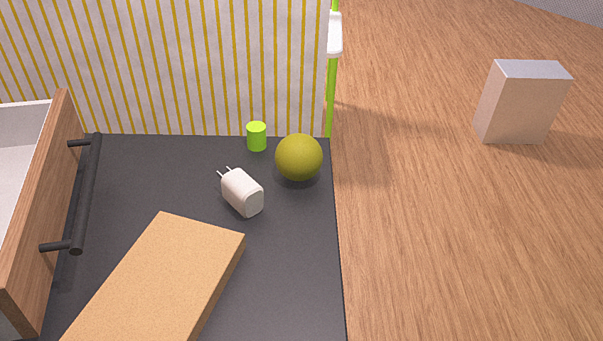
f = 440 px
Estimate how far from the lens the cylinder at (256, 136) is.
552 millimeters.
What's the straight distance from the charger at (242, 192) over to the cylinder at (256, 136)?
114 millimeters.
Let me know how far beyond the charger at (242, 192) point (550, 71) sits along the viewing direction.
1361 millimeters.
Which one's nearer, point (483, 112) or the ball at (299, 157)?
The ball at (299, 157).
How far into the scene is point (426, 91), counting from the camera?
2330 millimeters.
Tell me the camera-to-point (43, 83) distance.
833 millimeters.
